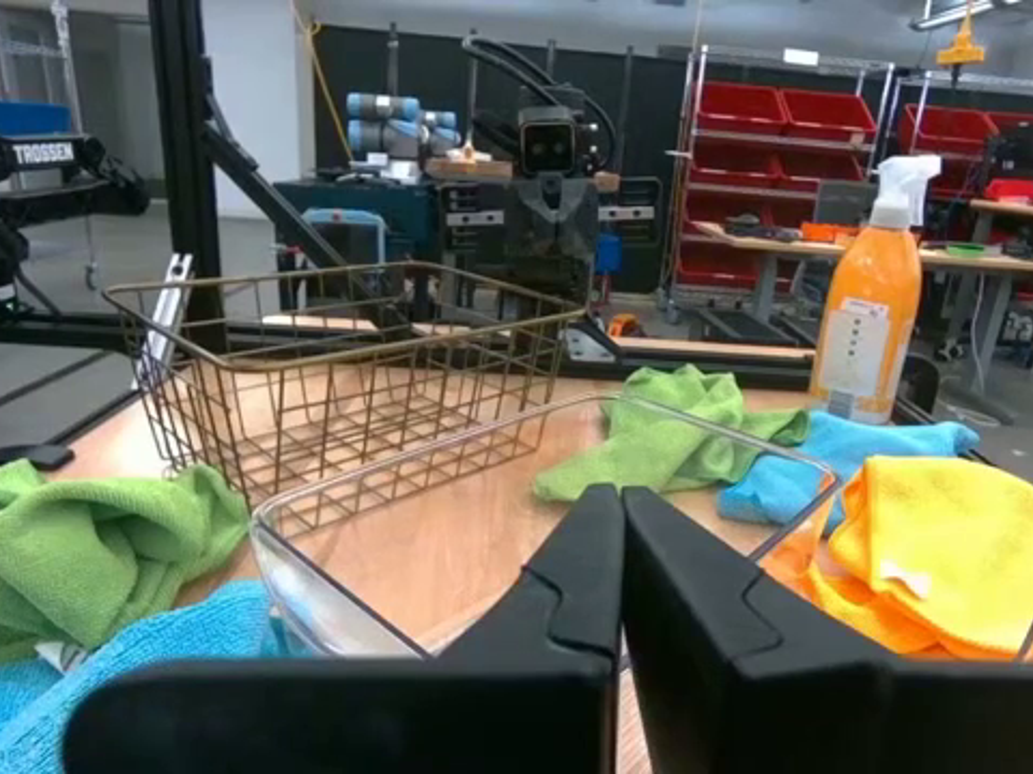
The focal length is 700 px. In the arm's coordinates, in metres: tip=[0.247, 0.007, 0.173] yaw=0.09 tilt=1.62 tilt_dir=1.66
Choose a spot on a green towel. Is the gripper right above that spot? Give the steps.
Green towel: pixel (20, 560)
Where the gripper would land: below the image
Offset right in the image ≈ -0.227 m
Offset up in the image ≈ 0.150 m
Image right, in the arm's axes = (cos(yaw), sin(yaw)) = (cos(0.09), sin(0.09)) = (0.996, 0.090)
Image up, in the arm's axes = (-sin(yaw), cos(yaw)) = (-0.090, 0.996)
Move = offset right · image right + offset up · image up = -0.227 · (0.996, 0.090) + 0.150 · (-0.090, 0.996) = (-0.240, 0.129) m
Goal = tip + move = (0.247, 0.007) + (-0.240, 0.129) = (0.007, 0.136) m
Length of the move = √((-0.240)² + 0.129²) = 0.272 m
Lined up (within 0.02 m)? 0.272 ≥ 0.02, so no
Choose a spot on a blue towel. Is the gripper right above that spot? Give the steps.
Blue towel: pixel (780, 484)
Where the gripper would land: below the image
Offset right in the image ≈ 0.160 m
Offset up in the image ≈ 0.368 m
Image right, in the arm's axes = (cos(yaw), sin(yaw)) = (cos(0.09), sin(0.09)) = (0.996, 0.090)
Image up, in the arm's axes = (-sin(yaw), cos(yaw)) = (-0.090, 0.996)
Move = offset right · image right + offset up · image up = 0.160 · (0.996, 0.090) + 0.368 · (-0.090, 0.996) = (0.126, 0.381) m
Goal = tip + move = (0.247, 0.007) + (0.126, 0.381) = (0.373, 0.388) m
Length of the move = √(0.126² + 0.381²) = 0.401 m
Lined up (within 0.02 m)? 0.401 ≥ 0.02, so no
